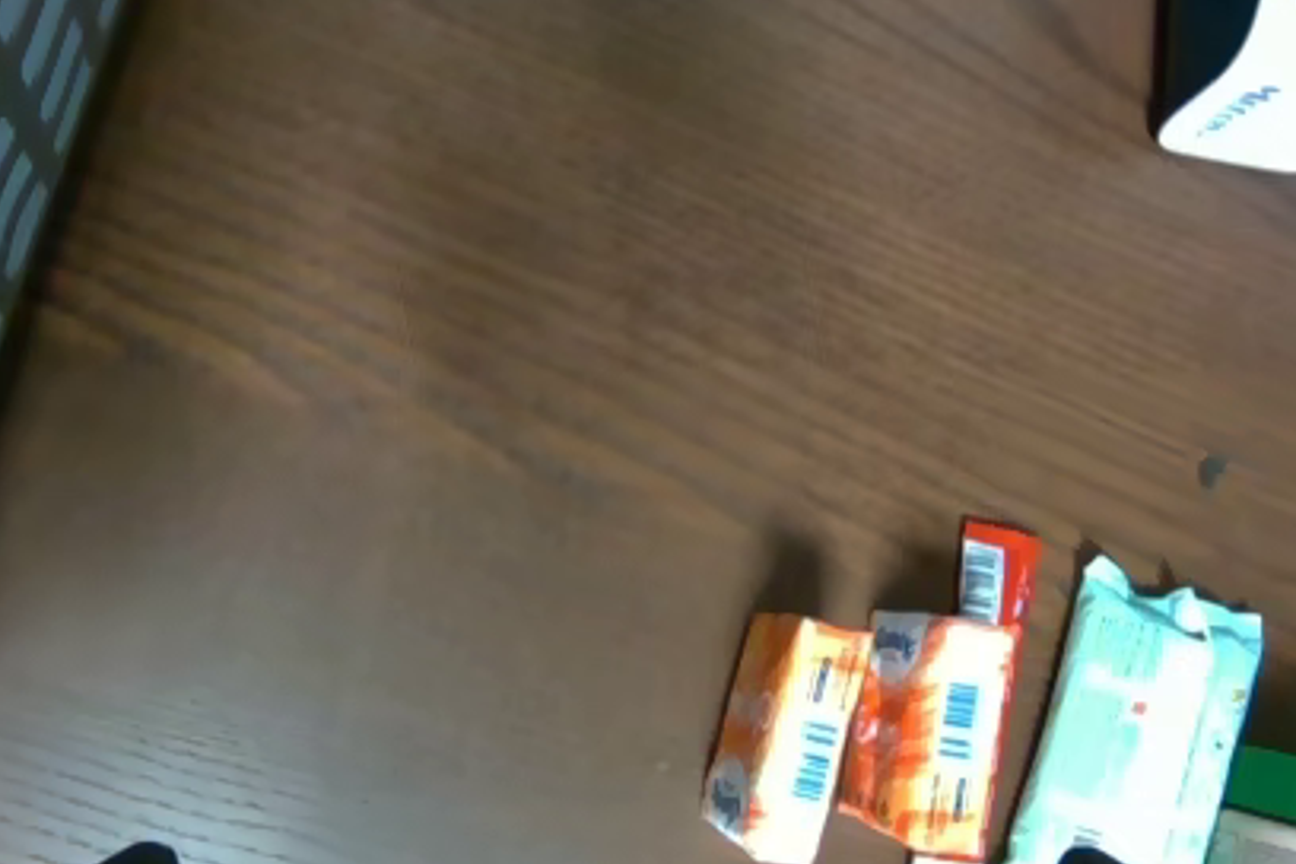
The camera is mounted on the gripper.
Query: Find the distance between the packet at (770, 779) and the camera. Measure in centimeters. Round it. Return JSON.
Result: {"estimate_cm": 31}
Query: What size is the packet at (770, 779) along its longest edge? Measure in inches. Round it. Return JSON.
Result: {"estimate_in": 3}
